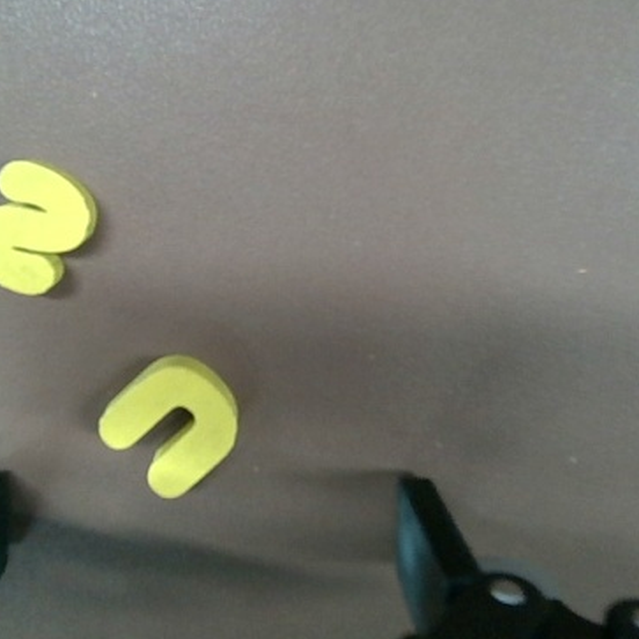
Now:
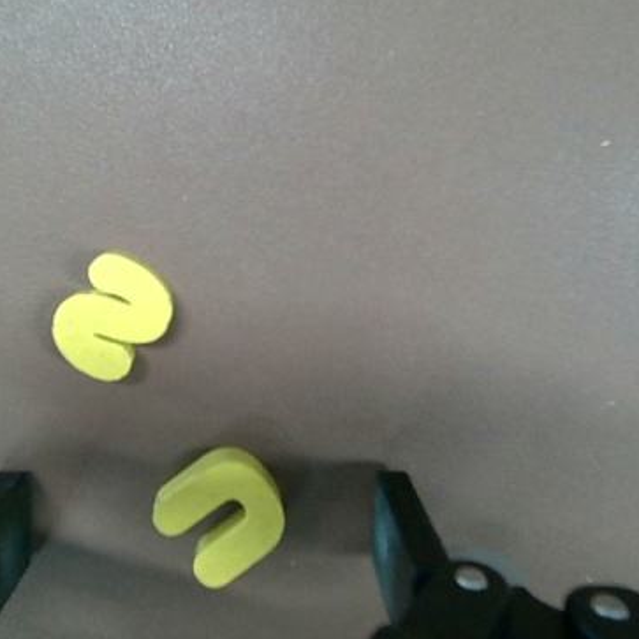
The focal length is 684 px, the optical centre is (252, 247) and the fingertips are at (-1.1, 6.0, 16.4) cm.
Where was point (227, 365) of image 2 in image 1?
[161, 268]
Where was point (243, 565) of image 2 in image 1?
[200, 473]
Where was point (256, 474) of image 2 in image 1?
[202, 379]
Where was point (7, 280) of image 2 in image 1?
out of view
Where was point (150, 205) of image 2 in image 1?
[60, 107]
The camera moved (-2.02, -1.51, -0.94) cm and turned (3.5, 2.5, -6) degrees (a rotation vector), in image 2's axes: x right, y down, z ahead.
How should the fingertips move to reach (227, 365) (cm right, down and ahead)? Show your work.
Same point in image 1: (161, 268)
Lens distortion: small
Without the rotation = (161, 268) rotated by (-3.5, -2.5, 6) degrees = (126, 299)
Shift in x = 126 - 227 = -101 px
Pixels from centre = 126 - 252 = -126 px
Depth = (focal length * move right - pixels from centre * move ahead) / shift = (684 * (-2.02) - (-126) * (-0.94)) / (-101) = (-1381.68 - 118.44) / (-101) = -1500.12 / (-101) = 14.9 cm
Right of the camera = (x - centre x) * depth / focal length = (227 - 252) * 14.9 / 684 = -0.5 cm
Down from the camera = (y - centre y) * depth / focal length = (365 - 247) * 14.9 / 684 = 2.6 cm
From the fingertips = (right, down, depth) - fingertips = (-0.5, 2.6, 14.9) - (-1.1, 6.0, 16.4) = (0.6, -3.4, -1.5) cm
If I closed now, would that point be between the fingertips? no
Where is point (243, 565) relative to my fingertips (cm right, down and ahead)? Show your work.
Same point in image 1: (200, 473)
Lens distortion: small
Without the rotation = (200, 473) rotated by (-3.5, -2.5, 6) degrees = (142, 513)
Shift in x = 142 - 243 = -101 px
Pixels from centre = 142 - 252 = -110 px
Depth = (focal length * move right - pixels from centre * move ahead) / shift = (684 * (-2.02) - (-110) * (-0.94)) / (-101) = (-1381.68 - 103.4) / (-101) = -1485.08 / (-101) = 14.7 cm
Right of the camera = (x - centre x) * depth / focal length = (243 - 252) * 14.7 / 684 = -0.2 cm
Down from the camera = (y - centre y) * depth / focal length = (565 - 247) * 14.7 / 684 = 6.8 cm
From the fingertips = (right, down, depth) - fingertips = (-0.2, 6.8, 14.7) - (-1.1, 6.0, 16.4) = (0.9, 0.8, -1.7) cm
If I closed now, would that point be between the fingertips? yes
